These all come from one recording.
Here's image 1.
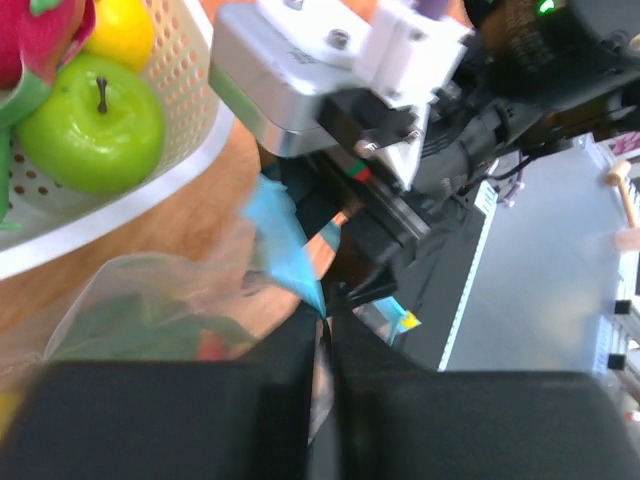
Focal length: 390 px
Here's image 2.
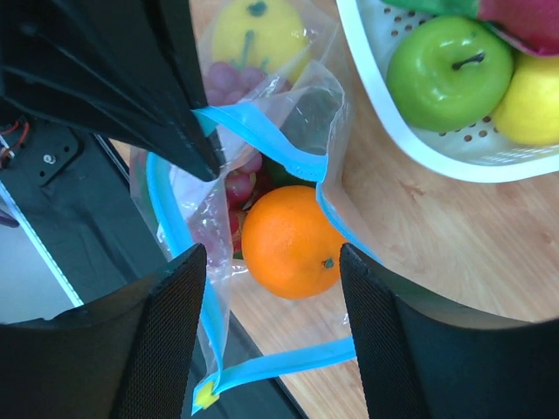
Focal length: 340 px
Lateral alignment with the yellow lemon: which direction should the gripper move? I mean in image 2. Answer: Right.
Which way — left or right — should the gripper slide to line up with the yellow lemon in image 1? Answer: Left.
